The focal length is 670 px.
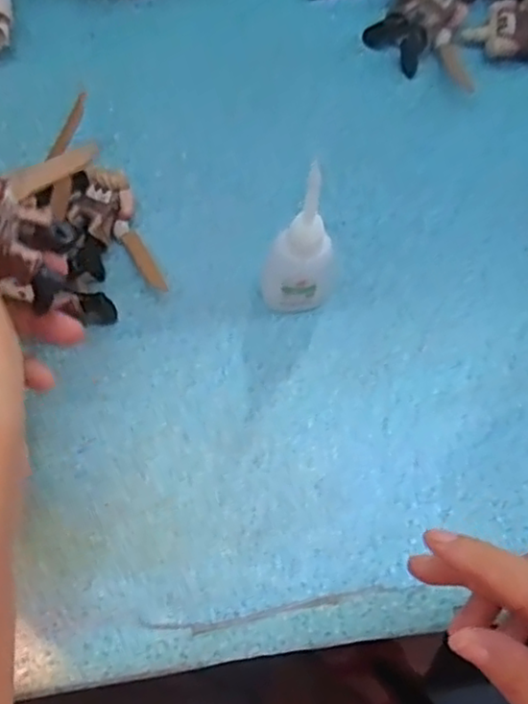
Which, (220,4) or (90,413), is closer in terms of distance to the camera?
(90,413)

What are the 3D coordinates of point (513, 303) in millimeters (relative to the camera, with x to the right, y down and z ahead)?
(128, -23, 365)

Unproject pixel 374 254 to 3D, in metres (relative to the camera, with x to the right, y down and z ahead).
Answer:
(0.058, -0.049, 0.372)

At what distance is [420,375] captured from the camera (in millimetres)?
347

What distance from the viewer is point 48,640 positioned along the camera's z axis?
288mm

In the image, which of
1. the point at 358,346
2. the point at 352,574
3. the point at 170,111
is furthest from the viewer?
the point at 170,111

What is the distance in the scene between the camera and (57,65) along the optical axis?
0.407 meters

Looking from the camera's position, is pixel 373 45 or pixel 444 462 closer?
pixel 444 462

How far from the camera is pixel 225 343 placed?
34.8 cm

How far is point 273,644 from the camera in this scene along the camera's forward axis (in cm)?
29.4

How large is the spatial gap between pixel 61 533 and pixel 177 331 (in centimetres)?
11.7

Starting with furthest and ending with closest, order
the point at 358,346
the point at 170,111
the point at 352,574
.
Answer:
the point at 170,111 → the point at 358,346 → the point at 352,574

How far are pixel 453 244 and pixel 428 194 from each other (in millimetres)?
31

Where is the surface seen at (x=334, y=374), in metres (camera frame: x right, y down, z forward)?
(0.035, 0.013, 0.346)

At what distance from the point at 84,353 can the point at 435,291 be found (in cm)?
18.5

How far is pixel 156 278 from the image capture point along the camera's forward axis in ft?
1.132

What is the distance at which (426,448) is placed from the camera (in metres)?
0.333

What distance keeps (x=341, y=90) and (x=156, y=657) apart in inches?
12.67

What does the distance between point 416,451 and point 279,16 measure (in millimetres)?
268

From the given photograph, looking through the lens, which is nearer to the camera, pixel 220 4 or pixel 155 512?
pixel 155 512

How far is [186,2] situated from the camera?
427 millimetres

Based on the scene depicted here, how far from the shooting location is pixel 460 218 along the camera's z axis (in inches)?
15.06

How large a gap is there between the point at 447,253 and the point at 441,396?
0.262ft
